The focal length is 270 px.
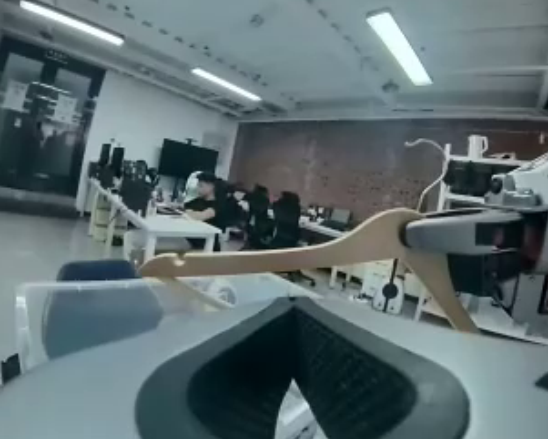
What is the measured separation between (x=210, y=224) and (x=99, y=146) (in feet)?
10.47

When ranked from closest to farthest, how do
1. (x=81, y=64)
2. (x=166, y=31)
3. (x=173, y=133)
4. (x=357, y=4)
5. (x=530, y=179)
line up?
(x=530, y=179)
(x=357, y=4)
(x=166, y=31)
(x=81, y=64)
(x=173, y=133)

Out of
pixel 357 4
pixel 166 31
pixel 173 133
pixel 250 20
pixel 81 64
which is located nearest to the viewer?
pixel 357 4

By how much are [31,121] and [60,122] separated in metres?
0.49

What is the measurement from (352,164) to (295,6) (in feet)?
8.56

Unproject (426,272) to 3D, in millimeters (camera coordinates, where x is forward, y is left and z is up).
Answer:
(246, -145, -55)

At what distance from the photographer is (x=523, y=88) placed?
2312 millimetres

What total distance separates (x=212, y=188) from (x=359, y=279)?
250.3cm

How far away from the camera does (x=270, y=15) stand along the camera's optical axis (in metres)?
2.25

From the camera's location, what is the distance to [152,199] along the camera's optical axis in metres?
2.07

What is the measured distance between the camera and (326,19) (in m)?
2.15

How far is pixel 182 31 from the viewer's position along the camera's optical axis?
2.83m

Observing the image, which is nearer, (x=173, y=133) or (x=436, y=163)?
(x=436, y=163)

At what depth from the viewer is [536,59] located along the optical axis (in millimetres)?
1740

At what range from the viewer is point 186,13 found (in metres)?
2.41

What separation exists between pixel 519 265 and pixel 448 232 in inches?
3.08

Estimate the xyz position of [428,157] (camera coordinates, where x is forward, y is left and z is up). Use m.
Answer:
(3.309, -2.089, 0.770)

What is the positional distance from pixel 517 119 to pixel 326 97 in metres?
2.95

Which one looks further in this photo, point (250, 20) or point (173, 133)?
point (173, 133)

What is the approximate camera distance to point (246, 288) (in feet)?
2.51

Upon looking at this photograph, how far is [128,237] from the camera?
2.45 m

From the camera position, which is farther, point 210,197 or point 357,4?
point 210,197

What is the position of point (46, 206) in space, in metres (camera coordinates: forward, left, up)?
(3.893, 3.774, 0.043)
